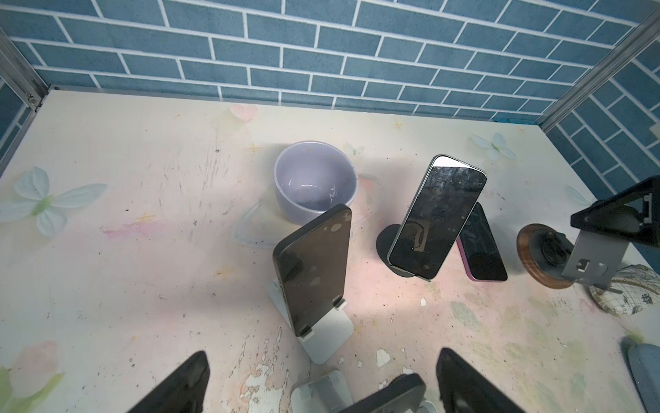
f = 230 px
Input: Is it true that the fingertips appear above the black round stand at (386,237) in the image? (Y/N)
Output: N
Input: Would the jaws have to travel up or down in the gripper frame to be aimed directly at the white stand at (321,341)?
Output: Down
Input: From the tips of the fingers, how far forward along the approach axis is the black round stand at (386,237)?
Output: 10.7 inches
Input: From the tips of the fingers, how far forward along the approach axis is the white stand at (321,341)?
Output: 5.3 inches
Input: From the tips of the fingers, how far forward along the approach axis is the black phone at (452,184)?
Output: 8.4 inches
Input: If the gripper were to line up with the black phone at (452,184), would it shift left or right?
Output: Right
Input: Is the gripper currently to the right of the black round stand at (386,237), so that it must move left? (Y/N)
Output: N
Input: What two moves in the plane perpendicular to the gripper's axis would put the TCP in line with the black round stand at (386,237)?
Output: 4.4 inches to the right, 3.9 inches down
